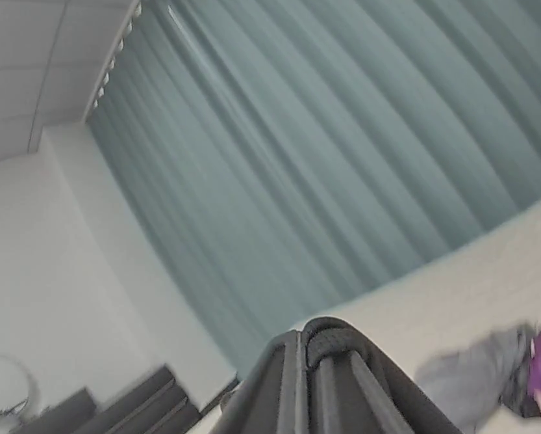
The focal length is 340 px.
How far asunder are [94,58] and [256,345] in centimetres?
271.4

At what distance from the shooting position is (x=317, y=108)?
5.601 feet

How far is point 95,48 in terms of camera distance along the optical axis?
7.847 feet

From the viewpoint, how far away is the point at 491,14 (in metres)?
1.079

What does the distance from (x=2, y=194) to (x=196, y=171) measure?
1.998 metres

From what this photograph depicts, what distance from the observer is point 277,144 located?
1.926 metres

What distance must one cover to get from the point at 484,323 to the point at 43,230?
3.351 m

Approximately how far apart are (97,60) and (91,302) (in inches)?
82.40

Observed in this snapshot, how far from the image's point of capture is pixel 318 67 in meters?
1.620

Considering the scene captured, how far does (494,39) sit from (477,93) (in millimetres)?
251

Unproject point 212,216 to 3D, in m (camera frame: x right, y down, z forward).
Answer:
(-0.425, 0.000, 2.452)

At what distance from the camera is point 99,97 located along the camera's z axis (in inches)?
114.47

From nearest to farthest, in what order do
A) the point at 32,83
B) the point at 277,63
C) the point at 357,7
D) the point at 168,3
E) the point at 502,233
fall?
1. the point at 502,233
2. the point at 357,7
3. the point at 277,63
4. the point at 168,3
5. the point at 32,83

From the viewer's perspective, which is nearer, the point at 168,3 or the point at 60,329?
the point at 168,3

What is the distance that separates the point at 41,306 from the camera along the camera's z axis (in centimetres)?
256.2

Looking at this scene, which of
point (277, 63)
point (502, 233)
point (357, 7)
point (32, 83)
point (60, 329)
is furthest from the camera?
point (60, 329)

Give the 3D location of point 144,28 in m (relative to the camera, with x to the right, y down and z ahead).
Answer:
(-1.002, -1.407, 2.260)

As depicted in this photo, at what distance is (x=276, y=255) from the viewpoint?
2.225 meters

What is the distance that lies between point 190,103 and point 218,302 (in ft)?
5.171

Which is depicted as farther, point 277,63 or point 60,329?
point 60,329

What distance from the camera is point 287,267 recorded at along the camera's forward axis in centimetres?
220.8

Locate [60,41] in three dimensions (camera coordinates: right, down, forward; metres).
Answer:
(-1.624, -1.245, 2.098)

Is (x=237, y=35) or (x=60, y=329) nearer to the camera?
(x=237, y=35)
